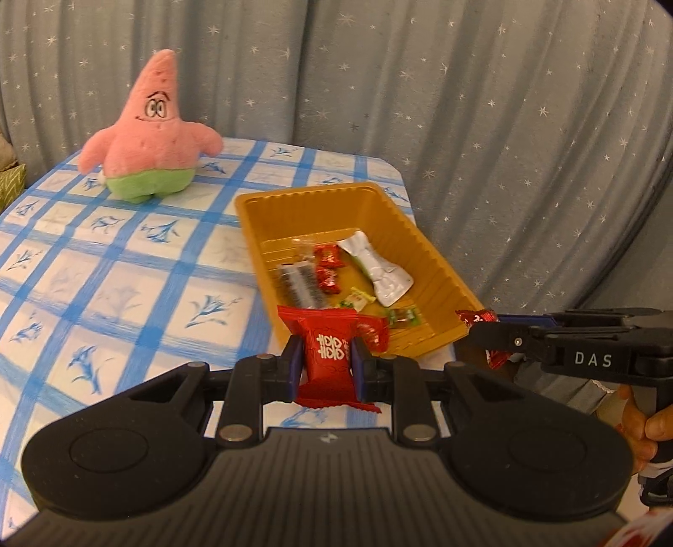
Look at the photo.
Pick the nearer of pixel column 250, row 363 and pixel column 209, row 136.
Pixel column 250, row 363
Depth estimate for pixel column 260, row 31, please.
51.1 cm
Which one's nearer, pixel column 80, row 383 or pixel column 234, row 305?
Pixel column 80, row 383
Report the depth value at pixel column 229, row 96.
67.0 cm
